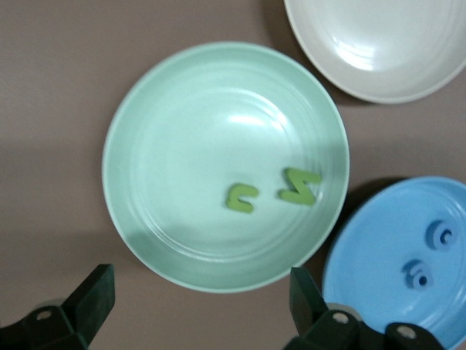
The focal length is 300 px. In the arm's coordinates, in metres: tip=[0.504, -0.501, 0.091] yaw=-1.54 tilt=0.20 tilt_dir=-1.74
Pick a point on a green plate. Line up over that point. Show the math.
Green plate: at (227, 114)
Where the gripper would land: (188, 228)
Offset right in the image ~ 0.034 m
Offset up in the image ~ 0.094 m
Image right, in the arm's axes = (cos(yaw), sin(yaw)) = (cos(-1.54), sin(-1.54)) = (0.031, -1.000)
Image up, in the arm's axes = (-sin(yaw), cos(yaw)) = (1.000, 0.031)
Move = offset right * image right + offset up * image up = 0.034 * (0.031, -1.000) + 0.094 * (1.000, 0.031) = (0.095, -0.031) m
New position = tip + move = (0.504, -0.501) + (0.095, -0.031) = (0.599, -0.532) m
Length of the move = sqrt(0.095**2 + (-0.031)**2) = 0.100 m
Lined up before moving (within 0.02 m)? 0.100 >= 0.02, so no
